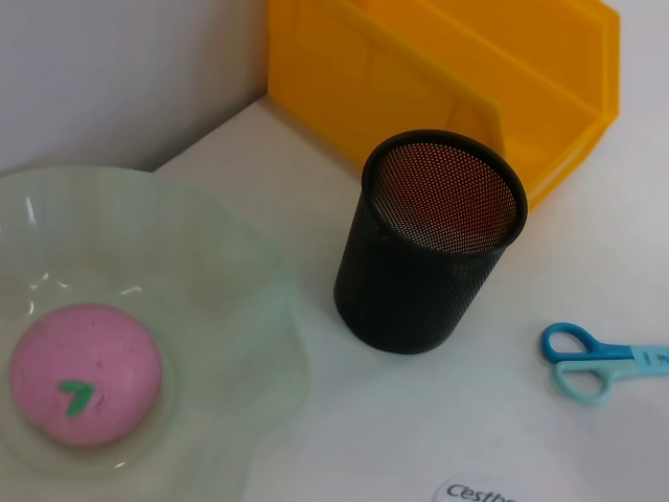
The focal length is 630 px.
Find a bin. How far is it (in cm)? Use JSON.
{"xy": [418, 73], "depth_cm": 35.3}
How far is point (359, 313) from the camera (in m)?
0.359
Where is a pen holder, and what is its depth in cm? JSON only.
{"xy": [429, 256], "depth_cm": 29.3}
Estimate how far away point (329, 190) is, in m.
0.437
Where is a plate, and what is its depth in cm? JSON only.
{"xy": [221, 272], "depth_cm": 35.2}
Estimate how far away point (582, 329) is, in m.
0.394
